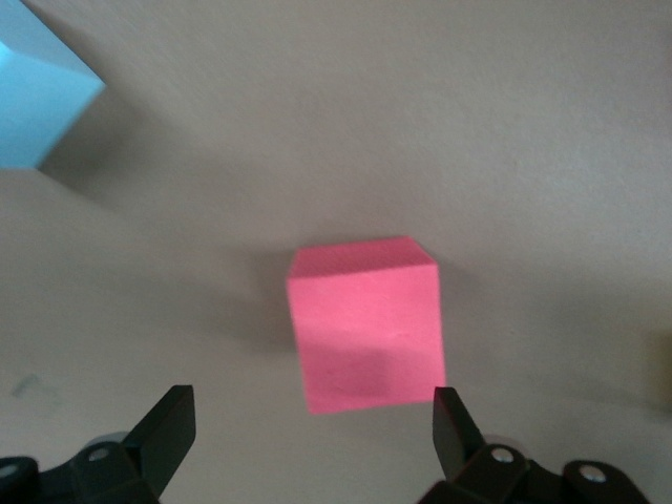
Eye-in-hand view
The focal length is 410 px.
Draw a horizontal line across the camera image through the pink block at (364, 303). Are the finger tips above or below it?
In the camera image, the finger tips are below the pink block at (364, 303).
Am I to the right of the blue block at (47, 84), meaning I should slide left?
yep
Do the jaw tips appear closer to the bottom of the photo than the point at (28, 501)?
Nope.
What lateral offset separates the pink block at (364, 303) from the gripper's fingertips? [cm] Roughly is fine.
The arm's lateral step to align the jaws with the pink block at (364, 303) is 2 centimetres right.
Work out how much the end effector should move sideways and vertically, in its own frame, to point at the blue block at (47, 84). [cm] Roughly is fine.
The sideways and vertical offset from the gripper's axis to the blue block at (47, 84) is 11 centimetres left and 13 centimetres up.
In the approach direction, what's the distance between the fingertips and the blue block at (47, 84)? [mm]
Moving straight along its axis, the tool tip reaches the level of the blue block at (47, 84) after 11 millimetres.
